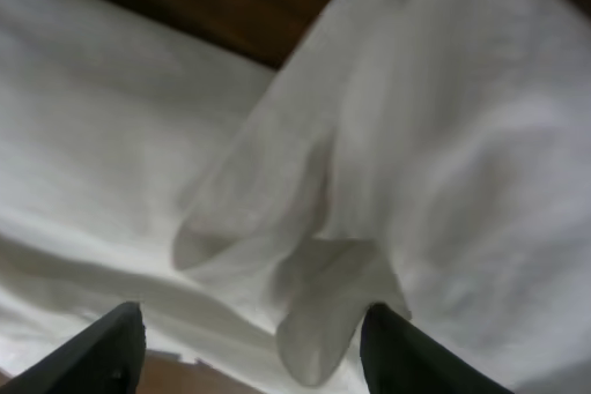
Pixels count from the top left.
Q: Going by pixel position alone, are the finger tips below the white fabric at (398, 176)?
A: yes
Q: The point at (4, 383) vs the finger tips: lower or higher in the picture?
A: lower
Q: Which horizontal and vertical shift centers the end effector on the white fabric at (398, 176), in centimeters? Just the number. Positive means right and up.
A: (4, 3)
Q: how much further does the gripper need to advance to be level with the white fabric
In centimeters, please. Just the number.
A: 3
